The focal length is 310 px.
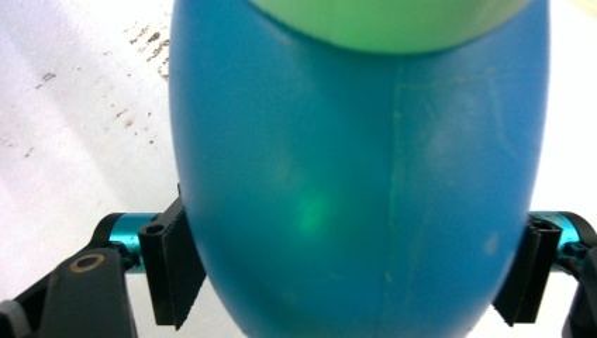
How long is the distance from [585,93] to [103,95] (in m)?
0.352

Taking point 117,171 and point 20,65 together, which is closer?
point 117,171

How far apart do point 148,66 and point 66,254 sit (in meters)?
0.138

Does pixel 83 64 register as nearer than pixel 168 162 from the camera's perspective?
No

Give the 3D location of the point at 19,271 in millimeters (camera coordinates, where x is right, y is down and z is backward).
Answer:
(-170, 62, -186)

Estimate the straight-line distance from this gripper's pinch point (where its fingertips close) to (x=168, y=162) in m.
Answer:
0.135

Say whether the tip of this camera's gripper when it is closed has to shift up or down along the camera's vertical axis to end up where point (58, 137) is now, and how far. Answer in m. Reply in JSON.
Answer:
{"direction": "up", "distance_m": 0.028}

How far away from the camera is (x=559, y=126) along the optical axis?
0.217 metres

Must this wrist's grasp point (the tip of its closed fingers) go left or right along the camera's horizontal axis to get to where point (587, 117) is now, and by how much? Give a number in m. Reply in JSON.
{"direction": "right", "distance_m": 0.200}

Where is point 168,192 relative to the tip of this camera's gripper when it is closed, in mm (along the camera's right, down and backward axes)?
(-94, 9, -88)

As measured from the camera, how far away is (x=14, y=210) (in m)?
0.196

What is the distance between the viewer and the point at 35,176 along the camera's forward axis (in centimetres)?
20.2

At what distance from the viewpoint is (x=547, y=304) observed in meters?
0.184

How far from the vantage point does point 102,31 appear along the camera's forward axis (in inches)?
9.23

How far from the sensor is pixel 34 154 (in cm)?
20.6

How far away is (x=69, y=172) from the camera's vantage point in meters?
0.203

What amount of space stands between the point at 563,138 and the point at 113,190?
0.311 m

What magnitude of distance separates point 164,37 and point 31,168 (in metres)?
0.129

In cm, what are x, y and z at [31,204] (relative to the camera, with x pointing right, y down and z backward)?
(-17.3, 2.4, -19.7)

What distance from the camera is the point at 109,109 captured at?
0.709 feet

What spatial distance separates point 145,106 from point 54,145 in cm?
6.6

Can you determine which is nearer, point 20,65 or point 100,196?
point 100,196

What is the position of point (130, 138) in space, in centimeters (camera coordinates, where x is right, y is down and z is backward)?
(-11.6, -2.1, -21.0)

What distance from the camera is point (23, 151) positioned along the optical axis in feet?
0.679
